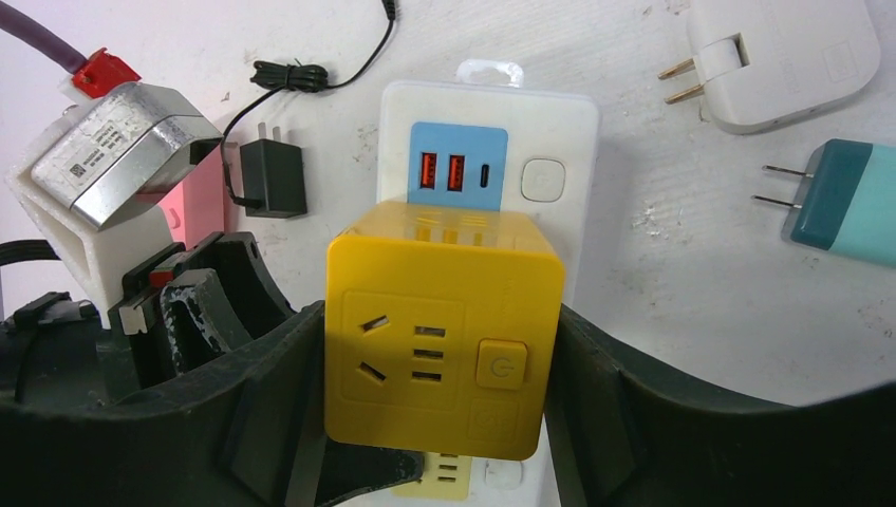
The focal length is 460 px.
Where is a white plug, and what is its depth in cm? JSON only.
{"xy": [785, 58], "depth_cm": 18.3}
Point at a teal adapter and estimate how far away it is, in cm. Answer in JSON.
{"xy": [841, 219], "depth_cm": 16.7}
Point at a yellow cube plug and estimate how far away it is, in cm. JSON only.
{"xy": [446, 274], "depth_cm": 10.6}
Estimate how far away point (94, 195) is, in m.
0.139
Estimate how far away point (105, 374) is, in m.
0.149
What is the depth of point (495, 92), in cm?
15.5
